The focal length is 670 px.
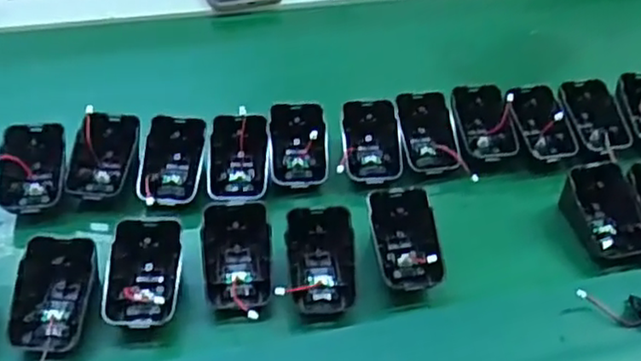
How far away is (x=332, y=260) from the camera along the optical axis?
17.80 inches

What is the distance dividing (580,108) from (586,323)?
215mm

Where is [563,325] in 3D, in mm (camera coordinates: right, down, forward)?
(155, 93, 429)

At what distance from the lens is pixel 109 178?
1.649 ft

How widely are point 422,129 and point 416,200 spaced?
10.6 cm

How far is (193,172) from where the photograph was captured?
50.6cm

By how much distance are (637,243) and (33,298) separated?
40.8 cm

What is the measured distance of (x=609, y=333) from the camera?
0.432 metres

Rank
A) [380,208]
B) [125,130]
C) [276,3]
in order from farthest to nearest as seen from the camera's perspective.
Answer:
[276,3] > [125,130] > [380,208]

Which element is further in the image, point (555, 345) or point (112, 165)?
point (112, 165)

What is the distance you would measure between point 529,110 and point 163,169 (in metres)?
0.309

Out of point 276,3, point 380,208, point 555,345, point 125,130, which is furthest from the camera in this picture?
point 276,3

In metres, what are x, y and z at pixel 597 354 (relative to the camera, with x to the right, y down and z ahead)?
(0.173, 0.109, 0.419)

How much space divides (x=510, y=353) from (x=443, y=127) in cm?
19.9

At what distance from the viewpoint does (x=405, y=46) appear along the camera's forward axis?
724mm

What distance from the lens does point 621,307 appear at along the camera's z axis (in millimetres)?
440

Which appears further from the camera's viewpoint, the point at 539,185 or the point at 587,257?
the point at 539,185

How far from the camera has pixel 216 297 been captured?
1.434 feet

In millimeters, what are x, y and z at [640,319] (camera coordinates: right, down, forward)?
(206, 90, 434)

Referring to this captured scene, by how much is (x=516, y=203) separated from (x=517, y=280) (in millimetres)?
81

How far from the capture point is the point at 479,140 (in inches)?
21.90

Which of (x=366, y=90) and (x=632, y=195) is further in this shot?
(x=366, y=90)

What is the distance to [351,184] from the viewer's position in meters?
0.523
